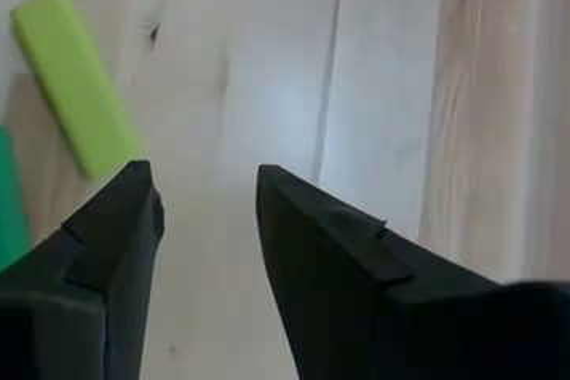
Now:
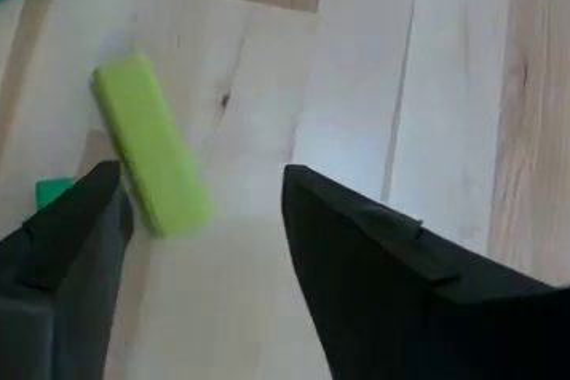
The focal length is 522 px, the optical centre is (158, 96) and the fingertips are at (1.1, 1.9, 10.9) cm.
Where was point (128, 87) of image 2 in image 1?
[48, 29]
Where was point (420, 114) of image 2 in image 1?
[357, 35]
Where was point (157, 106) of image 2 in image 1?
[78, 44]
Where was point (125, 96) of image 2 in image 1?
[45, 38]
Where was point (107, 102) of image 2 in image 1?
[28, 45]
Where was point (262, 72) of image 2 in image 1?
[192, 3]
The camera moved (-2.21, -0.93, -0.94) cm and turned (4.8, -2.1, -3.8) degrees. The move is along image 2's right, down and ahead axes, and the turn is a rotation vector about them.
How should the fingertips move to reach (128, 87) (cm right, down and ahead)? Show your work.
Same point in image 1: (48, 29)
Lens distortion: small
Corrected for the turn = (48, 29) rotated by (-4.8, 2.1, 3.8) degrees = (72, 67)
Parallax in x = 72 - 128 = -56 px
Pixels from centre = 72 - 158 = -86 px
Depth = (focal length * move right - pixels from centre * move ahead) / parallax = (522 * (-2.21) - (-86) * (-0.94)) / (-56) = (-1153.62 - 80.84) / (-56) = -1234.46 / (-56) = 22.0 cm
Right of the camera = (x - centre x) * depth / focal length = (128 - 158) * 22.0 / 522 = -1.3 cm
Down from the camera = (y - centre y) * depth / focal length = (87 - 96) * 22.0 / 522 = -0.4 cm
Offset = (right, down, depth) - fingertips = (-1.3, -0.4, 22.0) - (1.1, 1.9, 10.9) = (-2.4, -2.3, 11.1) cm
Between the fingers? no
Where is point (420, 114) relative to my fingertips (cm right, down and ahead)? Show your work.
Same point in image 1: (357, 35)
Lens distortion: small
Corrected for the turn = (357, 35) rotated by (-4.8, 2.1, 3.8) degrees = (380, 92)
Parallax in x = 380 - 420 = -40 px
Pixels from centre = 380 - 158 = 222 px
Depth = (focal length * move right - pixels from centre * move ahead) / parallax = (522 * (-2.21) - 222 * (-0.94)) / (-40) = (-1153.62 - (-208.68)) / (-40) = -944.94 / (-40) = 23.6 cm
Right of the camera = (x - centre x) * depth / focal length = (420 - 158) * 23.6 / 522 = 11.8 cm
Down from the camera = (y - centre y) * depth / focal length = (114 - 96) * 23.6 / 522 = 0.8 cm
Offset = (right, down, depth) - fingertips = (11.8, 0.8, 23.6) - (1.1, 1.9, 10.9) = (10.7, -1.1, 12.7) cm
Between the fingers? no
